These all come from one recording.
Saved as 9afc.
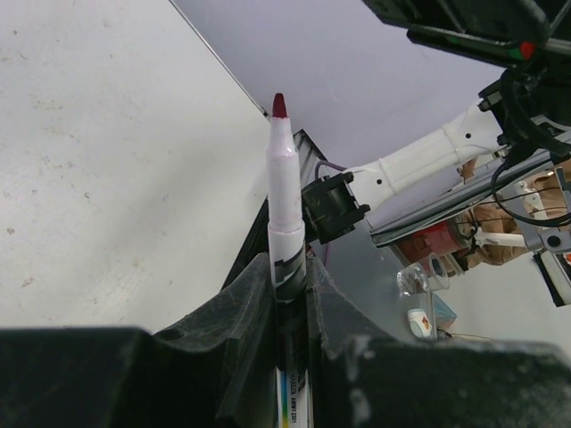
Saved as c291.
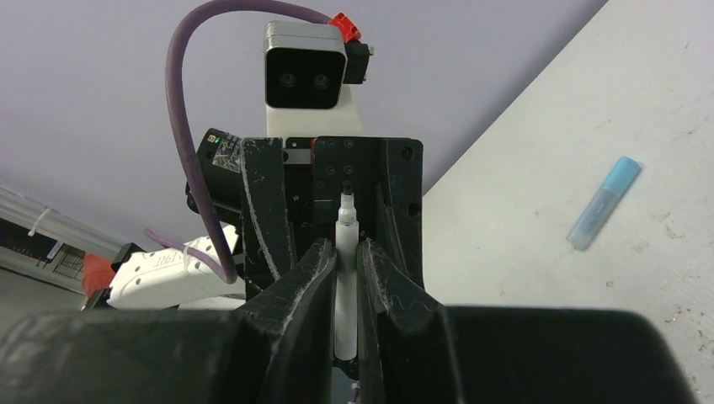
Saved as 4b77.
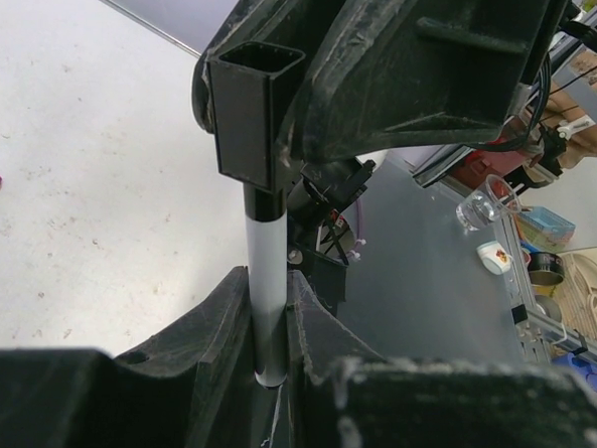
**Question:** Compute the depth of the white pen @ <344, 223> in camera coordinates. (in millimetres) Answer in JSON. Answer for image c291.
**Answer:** {"answer_mm": 144}

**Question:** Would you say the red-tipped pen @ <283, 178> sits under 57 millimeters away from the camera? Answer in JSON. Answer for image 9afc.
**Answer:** {"answer": false}

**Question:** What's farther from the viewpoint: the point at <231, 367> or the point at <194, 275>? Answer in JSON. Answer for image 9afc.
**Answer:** {"answer": "point at <194, 275>"}

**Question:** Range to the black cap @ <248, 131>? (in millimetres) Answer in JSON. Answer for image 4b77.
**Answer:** {"answer_mm": 77}

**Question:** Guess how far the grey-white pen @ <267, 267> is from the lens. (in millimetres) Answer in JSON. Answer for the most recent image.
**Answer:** {"answer_mm": 100}

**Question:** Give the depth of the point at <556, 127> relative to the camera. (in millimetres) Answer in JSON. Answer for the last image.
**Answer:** {"answer_mm": 1316}

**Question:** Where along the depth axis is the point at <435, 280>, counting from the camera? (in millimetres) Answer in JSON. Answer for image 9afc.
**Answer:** {"answer_mm": 838}

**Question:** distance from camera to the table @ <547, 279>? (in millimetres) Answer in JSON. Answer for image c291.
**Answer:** {"answer_mm": 441}

